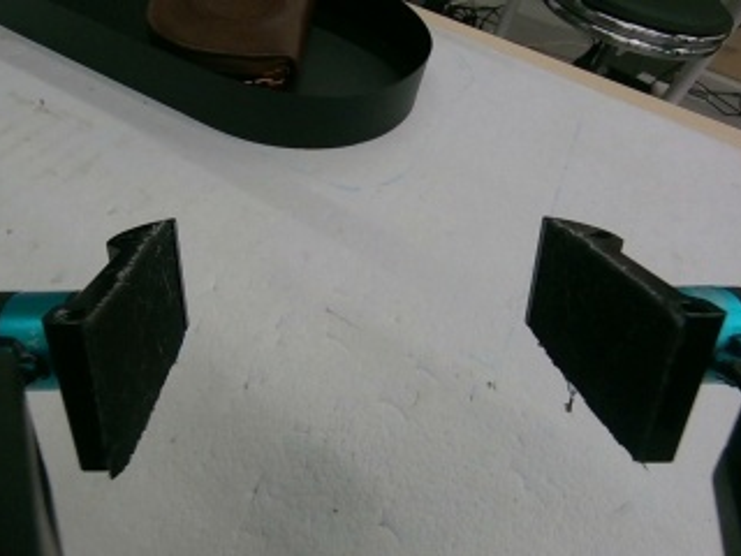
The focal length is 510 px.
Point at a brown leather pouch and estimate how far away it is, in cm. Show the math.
Location: (237, 35)
Opposite edges: (170, 44), (304, 44)
Size in the image = 304 - 170 = 134 px
Actual size ≈ 7.2 cm
Depth = focal length × actual size / size in the image = 510 × 7.2 / 134 = 27.4 cm
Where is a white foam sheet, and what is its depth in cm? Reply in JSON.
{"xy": [362, 432], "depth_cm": 16.0}
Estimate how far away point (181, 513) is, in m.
0.138
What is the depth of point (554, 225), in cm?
10.0
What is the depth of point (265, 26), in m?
0.262
